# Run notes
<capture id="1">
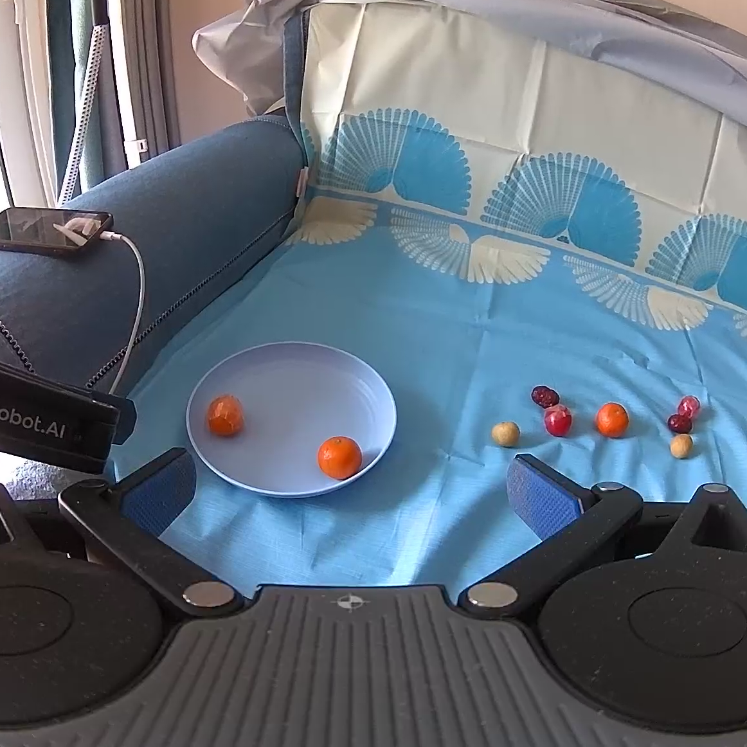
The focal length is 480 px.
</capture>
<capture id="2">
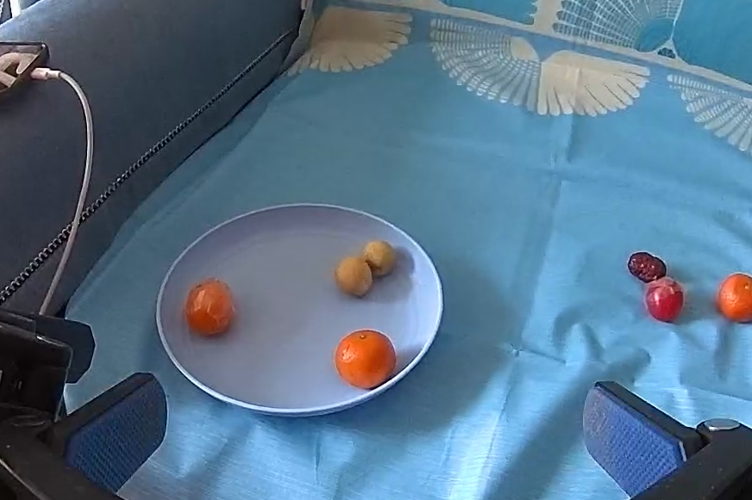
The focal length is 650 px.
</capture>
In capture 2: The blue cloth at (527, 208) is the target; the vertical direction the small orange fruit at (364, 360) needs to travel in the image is up.
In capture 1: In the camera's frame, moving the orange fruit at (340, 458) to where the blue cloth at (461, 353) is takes 14 centimetres to the right, 9 centimetres up and 16 centimetres forward.
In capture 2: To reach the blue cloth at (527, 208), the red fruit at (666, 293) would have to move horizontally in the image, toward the left.
